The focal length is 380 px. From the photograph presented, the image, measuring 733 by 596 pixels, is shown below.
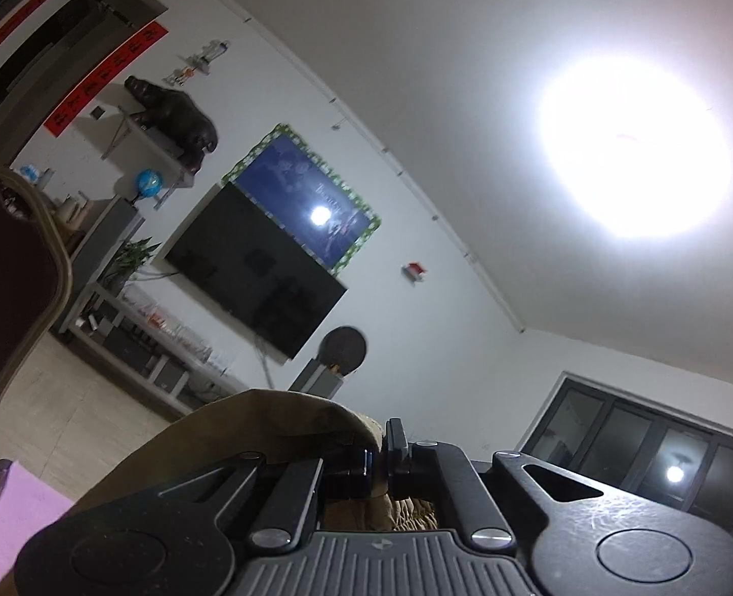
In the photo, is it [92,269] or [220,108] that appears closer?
[92,269]

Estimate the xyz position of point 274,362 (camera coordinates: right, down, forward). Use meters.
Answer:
(-0.689, 0.467, 2.713)

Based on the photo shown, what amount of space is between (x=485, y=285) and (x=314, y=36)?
2675 mm

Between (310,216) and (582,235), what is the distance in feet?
6.322

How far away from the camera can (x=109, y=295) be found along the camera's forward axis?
190.7 cm

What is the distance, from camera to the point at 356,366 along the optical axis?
2.929 metres

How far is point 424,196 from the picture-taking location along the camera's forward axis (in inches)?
124.02

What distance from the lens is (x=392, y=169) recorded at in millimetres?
2994

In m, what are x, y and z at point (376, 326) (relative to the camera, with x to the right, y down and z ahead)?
(0.082, 0.226, 3.005)

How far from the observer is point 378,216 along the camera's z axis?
9.729ft

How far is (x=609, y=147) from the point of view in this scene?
1.593 meters

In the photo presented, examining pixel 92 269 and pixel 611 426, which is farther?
pixel 611 426

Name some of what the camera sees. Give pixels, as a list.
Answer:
- khaki garment (260, 427)
- pink cloth-covered table (16, 518)

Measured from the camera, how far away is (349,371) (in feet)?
9.516

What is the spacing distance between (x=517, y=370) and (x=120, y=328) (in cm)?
340.1

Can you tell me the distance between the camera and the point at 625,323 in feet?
8.058

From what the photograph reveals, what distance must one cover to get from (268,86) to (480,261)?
7.819 feet

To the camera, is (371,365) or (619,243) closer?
(619,243)
